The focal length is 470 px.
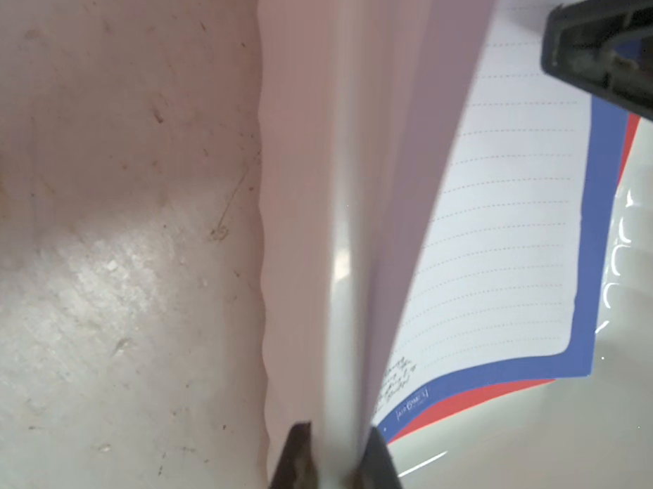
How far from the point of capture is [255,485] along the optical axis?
0.185 m

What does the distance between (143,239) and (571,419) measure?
7.66 inches

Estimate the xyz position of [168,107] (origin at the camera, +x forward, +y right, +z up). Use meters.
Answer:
(0.114, -0.039, 0.032)

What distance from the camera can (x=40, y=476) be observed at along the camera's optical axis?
0.137 metres

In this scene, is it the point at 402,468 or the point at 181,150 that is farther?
the point at 402,468

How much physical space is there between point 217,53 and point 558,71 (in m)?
0.091

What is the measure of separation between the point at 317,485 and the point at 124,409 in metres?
0.082

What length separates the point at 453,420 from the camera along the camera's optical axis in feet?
0.695

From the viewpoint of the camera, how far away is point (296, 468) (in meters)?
0.084

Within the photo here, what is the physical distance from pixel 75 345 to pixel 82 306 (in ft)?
0.034

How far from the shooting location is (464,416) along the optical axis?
21.5 cm

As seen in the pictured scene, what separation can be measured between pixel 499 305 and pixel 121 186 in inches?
5.43

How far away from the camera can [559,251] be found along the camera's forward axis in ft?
0.600

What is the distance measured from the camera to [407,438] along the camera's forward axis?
0.662 ft

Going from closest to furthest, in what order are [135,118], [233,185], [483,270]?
[135,118] → [233,185] → [483,270]

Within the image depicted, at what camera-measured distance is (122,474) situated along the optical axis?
15.1cm

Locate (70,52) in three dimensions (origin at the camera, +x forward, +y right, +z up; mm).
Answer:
(98, -56, 39)

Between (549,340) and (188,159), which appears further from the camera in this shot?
(549,340)

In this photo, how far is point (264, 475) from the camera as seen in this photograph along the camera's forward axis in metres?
0.185

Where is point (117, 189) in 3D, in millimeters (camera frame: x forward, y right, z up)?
(116, -52, 13)

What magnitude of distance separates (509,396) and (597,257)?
7.2 centimetres

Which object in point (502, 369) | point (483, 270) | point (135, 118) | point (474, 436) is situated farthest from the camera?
point (474, 436)

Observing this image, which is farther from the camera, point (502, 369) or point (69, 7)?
point (502, 369)
